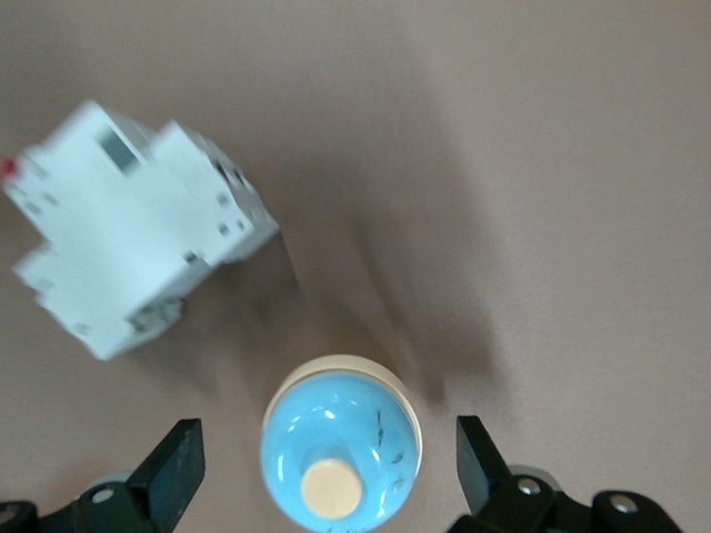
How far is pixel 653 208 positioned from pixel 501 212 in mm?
57

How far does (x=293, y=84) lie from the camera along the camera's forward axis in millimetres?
168

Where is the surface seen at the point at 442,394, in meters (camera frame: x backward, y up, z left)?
(-0.175, -0.052, -0.034)

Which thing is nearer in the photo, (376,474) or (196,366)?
(376,474)

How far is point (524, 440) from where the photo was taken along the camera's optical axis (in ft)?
0.571

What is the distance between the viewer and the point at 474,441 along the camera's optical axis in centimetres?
12.9

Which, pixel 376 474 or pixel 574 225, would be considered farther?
pixel 574 225

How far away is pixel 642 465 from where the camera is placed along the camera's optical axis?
0.563ft

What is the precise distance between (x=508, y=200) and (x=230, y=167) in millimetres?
107

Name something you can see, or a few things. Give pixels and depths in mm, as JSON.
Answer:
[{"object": "cream button", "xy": [331, 491], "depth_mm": 137}]

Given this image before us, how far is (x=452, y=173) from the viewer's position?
16.7 cm

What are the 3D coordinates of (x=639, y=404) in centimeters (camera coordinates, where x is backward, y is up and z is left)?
(-17.0, -5.4, -11.2)

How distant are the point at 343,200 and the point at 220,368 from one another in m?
0.087

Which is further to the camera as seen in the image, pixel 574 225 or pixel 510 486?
pixel 574 225

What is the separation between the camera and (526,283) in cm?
16.9

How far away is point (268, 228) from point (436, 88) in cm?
8.4

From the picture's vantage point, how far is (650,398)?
169 millimetres

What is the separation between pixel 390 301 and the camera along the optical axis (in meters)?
0.173
